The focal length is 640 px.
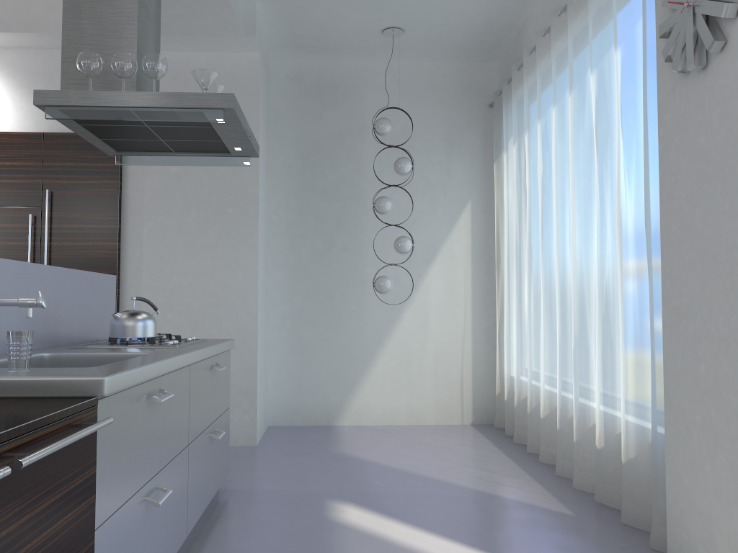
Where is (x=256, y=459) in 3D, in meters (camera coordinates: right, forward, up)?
(-0.82, 4.66, -1.33)

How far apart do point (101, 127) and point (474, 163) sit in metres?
3.75

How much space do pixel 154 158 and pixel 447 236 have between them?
3.07 meters

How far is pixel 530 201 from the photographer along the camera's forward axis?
4.85 meters

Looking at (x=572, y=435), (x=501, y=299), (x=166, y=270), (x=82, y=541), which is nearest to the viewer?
(x=82, y=541)

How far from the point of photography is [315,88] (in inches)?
242

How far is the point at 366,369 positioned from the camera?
238 inches

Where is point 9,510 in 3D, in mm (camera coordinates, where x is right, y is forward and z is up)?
(-721, 1281, -469)

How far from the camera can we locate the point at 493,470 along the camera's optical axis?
4.34 metres

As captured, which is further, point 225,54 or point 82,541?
point 225,54

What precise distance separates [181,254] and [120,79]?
210 centimetres

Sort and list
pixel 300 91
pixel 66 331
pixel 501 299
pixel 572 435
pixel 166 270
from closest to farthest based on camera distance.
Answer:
pixel 66 331
pixel 572 435
pixel 166 270
pixel 501 299
pixel 300 91

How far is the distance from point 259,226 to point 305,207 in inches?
35.9

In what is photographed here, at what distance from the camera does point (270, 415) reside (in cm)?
597

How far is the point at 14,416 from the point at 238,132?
2.23 m

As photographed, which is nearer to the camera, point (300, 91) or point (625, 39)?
point (625, 39)

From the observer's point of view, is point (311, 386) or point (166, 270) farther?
point (311, 386)

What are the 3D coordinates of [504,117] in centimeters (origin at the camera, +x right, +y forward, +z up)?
(119, 558, 139)

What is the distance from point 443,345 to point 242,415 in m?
2.03

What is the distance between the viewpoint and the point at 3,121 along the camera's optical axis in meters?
5.14

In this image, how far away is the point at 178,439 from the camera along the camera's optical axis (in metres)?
2.65

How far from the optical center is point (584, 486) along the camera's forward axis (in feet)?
12.5

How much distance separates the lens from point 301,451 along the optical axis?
4.93 metres
